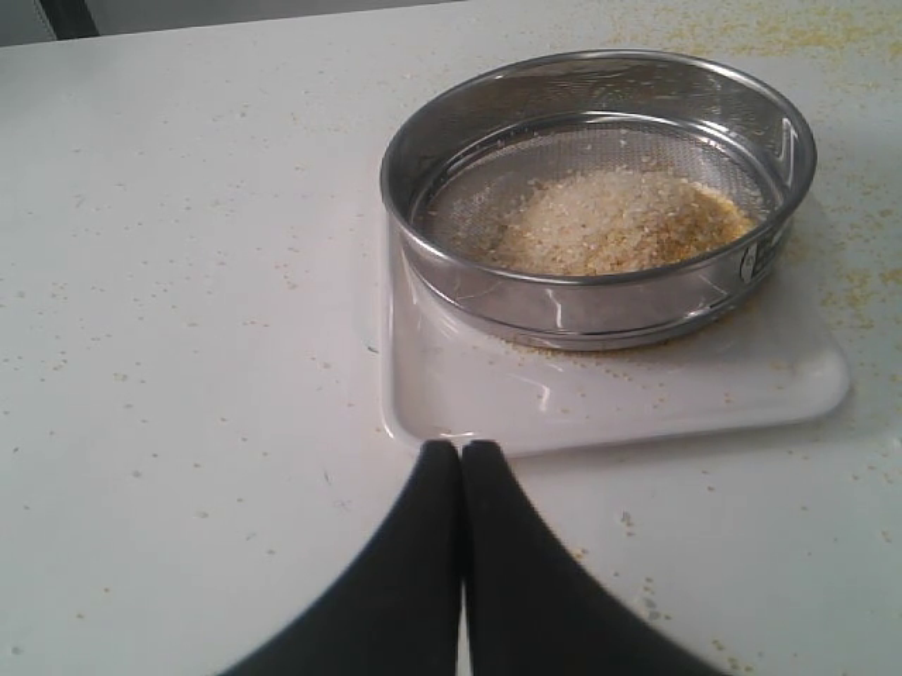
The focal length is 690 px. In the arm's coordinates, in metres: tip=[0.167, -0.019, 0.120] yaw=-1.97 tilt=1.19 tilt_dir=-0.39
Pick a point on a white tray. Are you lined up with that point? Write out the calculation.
White tray: at (606, 395)
Spot straight below the gripper: below the image
Gap right in the image ≈ 0.062 m
Gap up in the image ≈ 0.128 m
Image right, in the arm's axes = (cos(yaw), sin(yaw)) = (cos(-1.97), sin(-1.97)) = (-0.389, -0.921)
Image up, in the arm's axes = (-sin(yaw), cos(yaw)) = (0.921, -0.389)
Move = gap right × image right + gap up × image up = 0.062 × (-0.389, -0.921) + 0.128 × (0.921, -0.389) = (0.094, -0.107) m
Target = tip + move = (0.167, -0.019) + (0.094, -0.107) = (0.261, -0.126) m
Length of the move = √(0.094² + (-0.107)²) = 0.142 m
Lined up (within 0.02 m)? 0.142 ≥ 0.02, so no
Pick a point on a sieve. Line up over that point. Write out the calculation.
Sieve: at (592, 304)
Spot straight below the gripper: below the image
Gap right in the image ≈ 0.054 m
Gap up in the image ≈ 0.141 m
Image right, in the arm's axes = (cos(yaw), sin(yaw)) = (cos(-1.97), sin(-1.97)) = (-0.389, -0.921)
Image up, in the arm's axes = (-sin(yaw), cos(yaw)) = (0.921, -0.389)
Move = gap right × image right + gap up × image up = 0.054 × (-0.389, -0.921) + 0.141 × (0.921, -0.389) = (0.109, -0.105) m
Target = tip + move = (0.167, -0.019) + (0.109, -0.105) = (0.276, -0.124) m
Length of the move = √(0.109² + (-0.105)²) = 0.151 m
Lined up already (within 0.02 m)? 0.151 ≥ 0.02, so no
